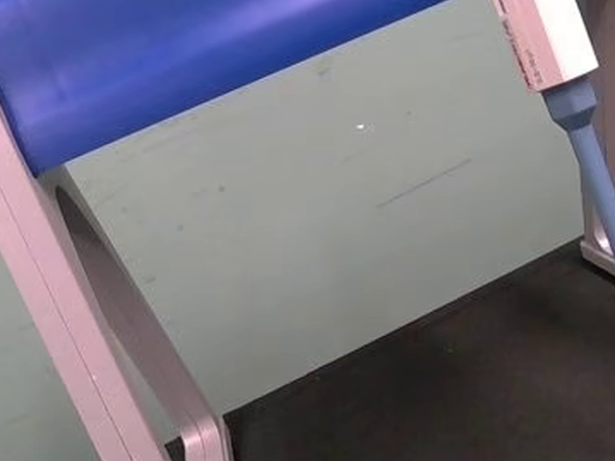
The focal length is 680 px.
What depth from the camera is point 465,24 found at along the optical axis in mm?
666

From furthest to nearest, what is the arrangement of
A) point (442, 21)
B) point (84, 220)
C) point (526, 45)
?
point (442, 21)
point (84, 220)
point (526, 45)

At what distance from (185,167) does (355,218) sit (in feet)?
0.577

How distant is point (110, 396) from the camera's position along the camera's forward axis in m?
0.262

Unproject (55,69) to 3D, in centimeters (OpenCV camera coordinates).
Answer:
(-9.9, -6.3, 26.8)

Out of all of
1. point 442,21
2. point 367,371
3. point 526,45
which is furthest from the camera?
point 442,21

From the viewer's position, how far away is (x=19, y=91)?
268 millimetres

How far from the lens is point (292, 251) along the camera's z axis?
2.249 feet

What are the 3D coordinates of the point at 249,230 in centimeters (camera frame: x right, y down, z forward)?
(-5.7, 0.0, 67.2)

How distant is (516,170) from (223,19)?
19.93 inches

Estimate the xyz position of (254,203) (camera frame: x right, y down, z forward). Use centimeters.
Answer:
(-5.2, -2.6, 66.6)

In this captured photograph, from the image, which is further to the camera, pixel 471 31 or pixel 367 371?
pixel 471 31

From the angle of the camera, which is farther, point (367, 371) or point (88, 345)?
point (367, 371)

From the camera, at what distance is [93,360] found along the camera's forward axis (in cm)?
26.5

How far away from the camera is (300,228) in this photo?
0.683m

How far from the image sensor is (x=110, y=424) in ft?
0.857

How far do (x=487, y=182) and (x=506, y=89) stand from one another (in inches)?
3.73

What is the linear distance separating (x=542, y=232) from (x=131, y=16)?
568mm

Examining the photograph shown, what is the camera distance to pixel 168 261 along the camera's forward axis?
666 millimetres

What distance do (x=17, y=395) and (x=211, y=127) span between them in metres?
0.323

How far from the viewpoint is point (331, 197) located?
2.234ft

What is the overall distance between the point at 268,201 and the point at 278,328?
13.4 cm

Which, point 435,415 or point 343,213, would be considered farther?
point 343,213
